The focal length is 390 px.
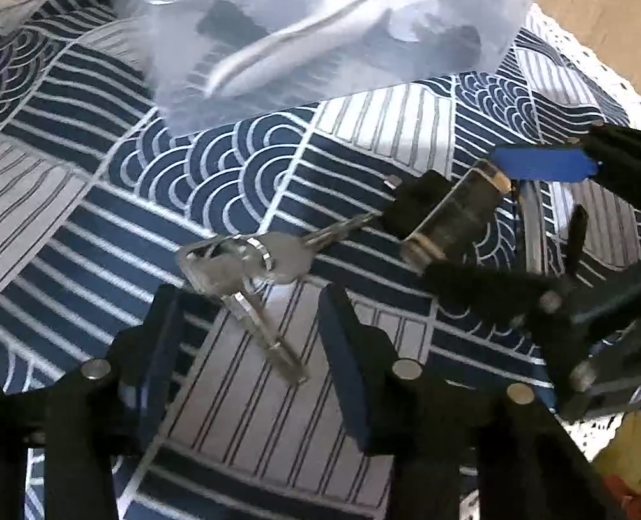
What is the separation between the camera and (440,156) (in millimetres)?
196

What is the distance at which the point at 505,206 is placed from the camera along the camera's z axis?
191mm

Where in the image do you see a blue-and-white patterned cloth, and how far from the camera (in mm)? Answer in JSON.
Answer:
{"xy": [46, 192], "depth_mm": 131}

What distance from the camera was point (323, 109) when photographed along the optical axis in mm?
190

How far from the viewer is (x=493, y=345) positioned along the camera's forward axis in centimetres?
15.1

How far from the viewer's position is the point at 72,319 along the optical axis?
0.371ft

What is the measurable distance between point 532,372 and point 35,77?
0.942ft

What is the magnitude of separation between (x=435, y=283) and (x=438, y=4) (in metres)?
0.14

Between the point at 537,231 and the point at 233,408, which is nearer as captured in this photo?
the point at 233,408

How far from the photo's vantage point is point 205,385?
0.389ft

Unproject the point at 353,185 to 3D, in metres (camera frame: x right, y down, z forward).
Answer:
(0.015, -0.033, 0.173)

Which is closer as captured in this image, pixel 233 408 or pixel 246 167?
pixel 233 408

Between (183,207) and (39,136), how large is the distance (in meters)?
0.09

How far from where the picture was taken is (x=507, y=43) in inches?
9.29

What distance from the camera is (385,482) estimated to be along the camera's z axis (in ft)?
0.38

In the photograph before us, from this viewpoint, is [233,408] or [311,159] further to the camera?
[311,159]

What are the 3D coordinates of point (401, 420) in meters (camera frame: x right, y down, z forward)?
(0.017, 0.033, 0.074)

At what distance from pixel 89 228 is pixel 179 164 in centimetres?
4.7
